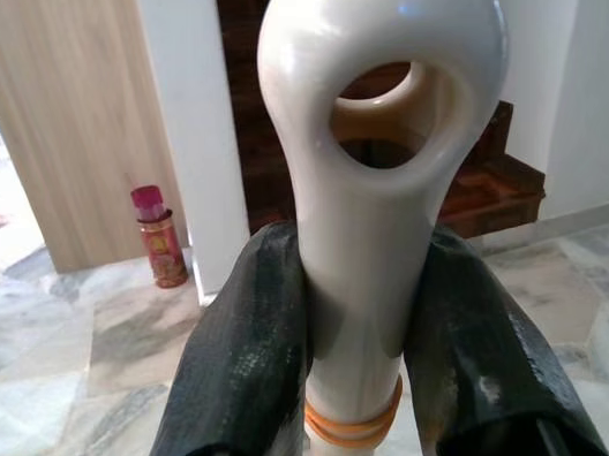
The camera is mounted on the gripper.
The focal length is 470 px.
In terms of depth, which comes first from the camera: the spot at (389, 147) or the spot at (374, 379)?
the spot at (389, 147)
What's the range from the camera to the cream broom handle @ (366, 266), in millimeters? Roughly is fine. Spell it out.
seventy millimetres
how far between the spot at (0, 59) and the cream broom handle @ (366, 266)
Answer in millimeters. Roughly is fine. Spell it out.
one thousand four hundred eighty-six millimetres
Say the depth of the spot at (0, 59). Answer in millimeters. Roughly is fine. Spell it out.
one thousand two hundred thirty-six millimetres
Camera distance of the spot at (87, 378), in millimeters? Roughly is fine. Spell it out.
one thousand one hundred eighty-seven millimetres
